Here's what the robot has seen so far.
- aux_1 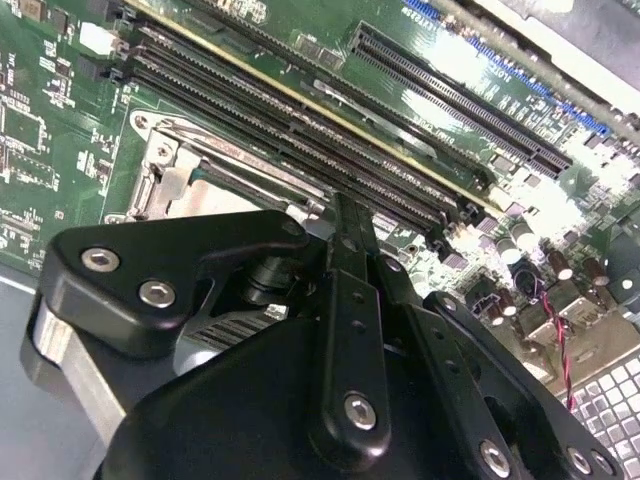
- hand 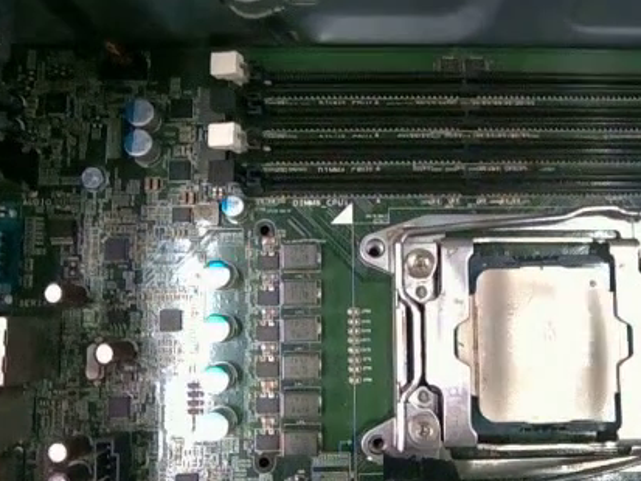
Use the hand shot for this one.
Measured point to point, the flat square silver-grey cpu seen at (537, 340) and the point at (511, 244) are 2.9 centimetres apart.
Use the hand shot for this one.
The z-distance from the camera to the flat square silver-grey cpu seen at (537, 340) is 16.9 centimetres.
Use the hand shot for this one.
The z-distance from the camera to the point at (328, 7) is 17.9 centimetres.
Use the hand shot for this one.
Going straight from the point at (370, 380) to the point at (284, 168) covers 6.8 centimetres.
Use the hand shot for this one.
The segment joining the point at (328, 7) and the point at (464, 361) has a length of 11.0 centimetres.
